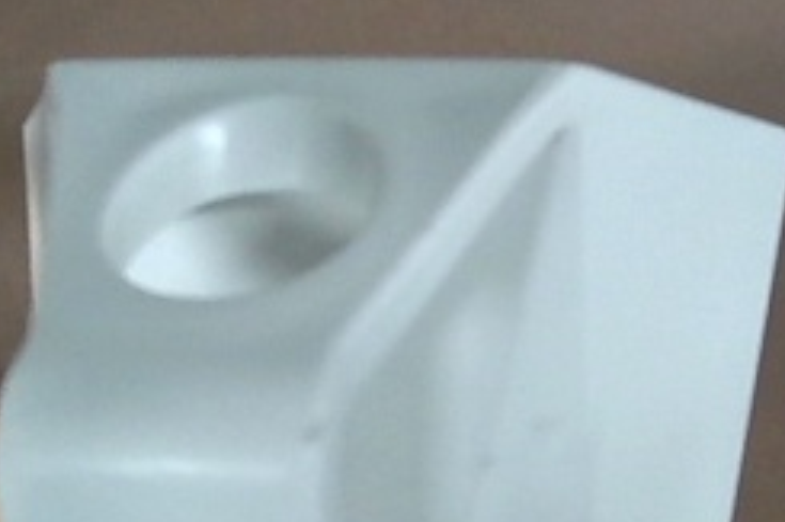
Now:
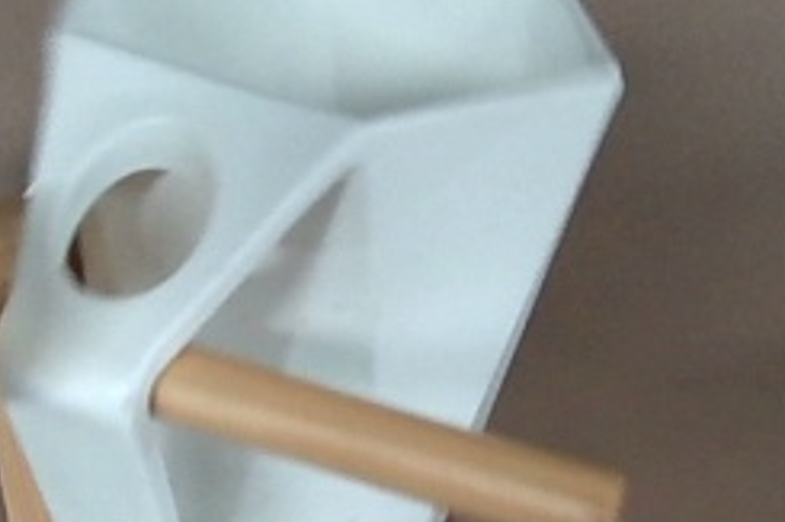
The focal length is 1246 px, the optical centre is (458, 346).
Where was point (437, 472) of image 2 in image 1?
moved
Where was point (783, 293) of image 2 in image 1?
hidden
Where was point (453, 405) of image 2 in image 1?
moved
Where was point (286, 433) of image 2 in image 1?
moved
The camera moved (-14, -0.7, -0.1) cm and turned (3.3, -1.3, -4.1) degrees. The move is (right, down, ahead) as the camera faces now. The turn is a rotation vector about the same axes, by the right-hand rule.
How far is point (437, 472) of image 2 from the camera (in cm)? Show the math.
Same point in image 1: it moved, so can't triangulate
Depth ≈ 14.1 cm
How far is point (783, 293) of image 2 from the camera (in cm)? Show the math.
Same point in image 1: hidden, so can't triangulate
Depth ≈ 42.8 cm
